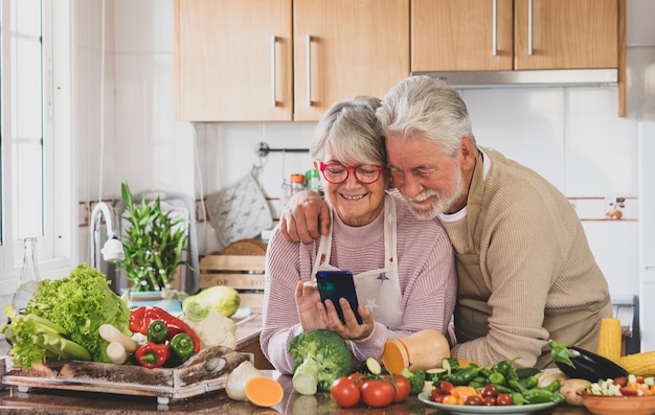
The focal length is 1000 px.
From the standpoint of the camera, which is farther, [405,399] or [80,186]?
[80,186]

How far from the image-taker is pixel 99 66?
14.1ft

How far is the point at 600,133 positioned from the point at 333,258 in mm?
2176

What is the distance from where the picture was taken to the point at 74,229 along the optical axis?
13.2ft

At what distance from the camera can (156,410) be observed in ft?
6.77

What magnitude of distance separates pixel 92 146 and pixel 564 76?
1981 mm

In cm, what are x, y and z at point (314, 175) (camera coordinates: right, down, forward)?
(-6, -15, 448)

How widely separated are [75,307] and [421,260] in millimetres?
845

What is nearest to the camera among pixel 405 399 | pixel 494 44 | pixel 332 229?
pixel 405 399

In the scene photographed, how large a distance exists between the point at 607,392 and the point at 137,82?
3.06 m

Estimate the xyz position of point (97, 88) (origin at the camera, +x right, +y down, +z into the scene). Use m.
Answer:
(-0.98, -0.51, 4.27)

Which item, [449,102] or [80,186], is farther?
[80,186]

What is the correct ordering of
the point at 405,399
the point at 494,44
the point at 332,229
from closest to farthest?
1. the point at 405,399
2. the point at 332,229
3. the point at 494,44

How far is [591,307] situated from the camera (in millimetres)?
2547

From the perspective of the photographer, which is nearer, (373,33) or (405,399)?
(405,399)

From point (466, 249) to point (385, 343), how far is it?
38cm

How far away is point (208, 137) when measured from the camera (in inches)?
184

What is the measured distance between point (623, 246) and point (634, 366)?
7.29 feet

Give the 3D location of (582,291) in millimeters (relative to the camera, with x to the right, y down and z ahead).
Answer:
(639, 210, 2504)

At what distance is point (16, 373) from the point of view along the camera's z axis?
88.9 inches

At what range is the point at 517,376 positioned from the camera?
2.08 m

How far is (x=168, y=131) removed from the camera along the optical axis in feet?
14.8

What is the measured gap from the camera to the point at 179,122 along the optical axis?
177 inches
